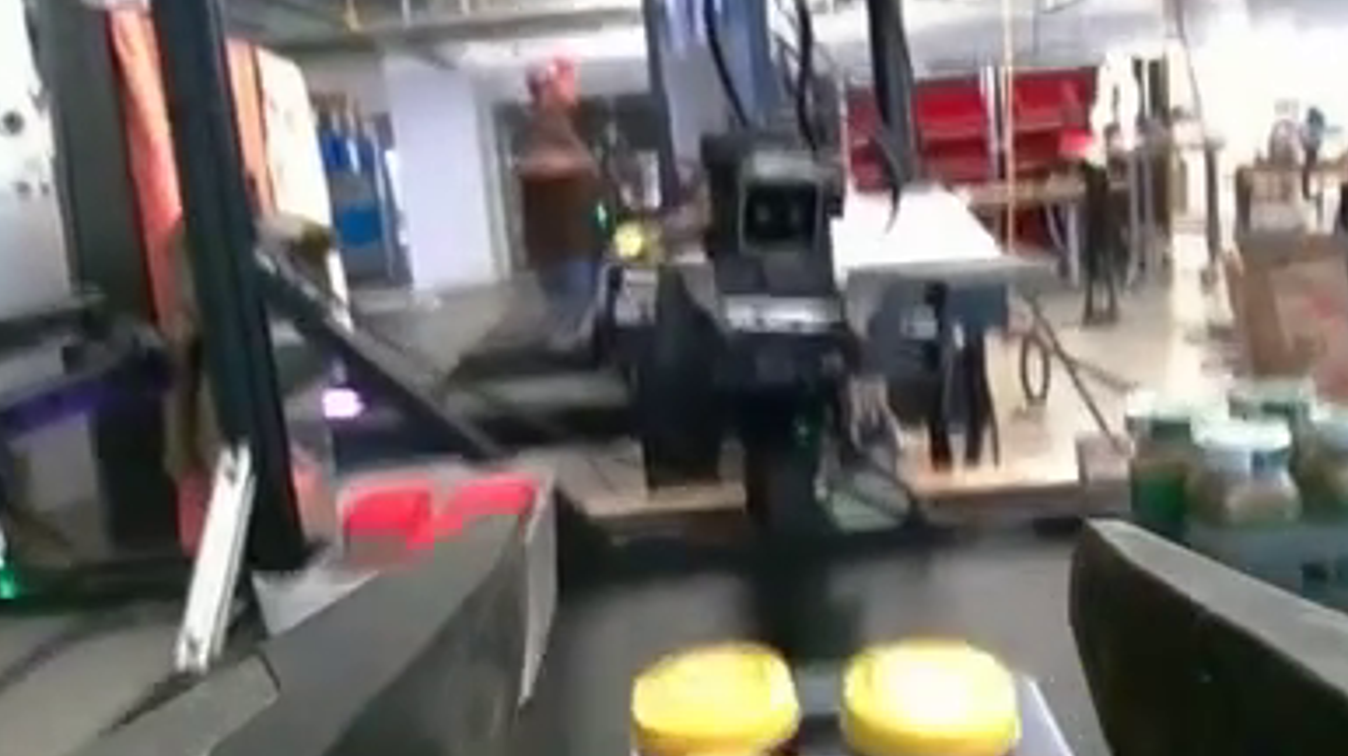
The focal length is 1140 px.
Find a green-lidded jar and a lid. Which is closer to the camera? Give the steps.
Green-lidded jar: pixel (1251, 495), depth ≈ 55.2 cm
Lid: pixel (933, 705), depth ≈ 32.8 cm
Compare the depths: 32.8 < 55.2
Answer: lid
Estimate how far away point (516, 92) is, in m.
4.367
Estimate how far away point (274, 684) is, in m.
0.070
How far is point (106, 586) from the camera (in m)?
0.866
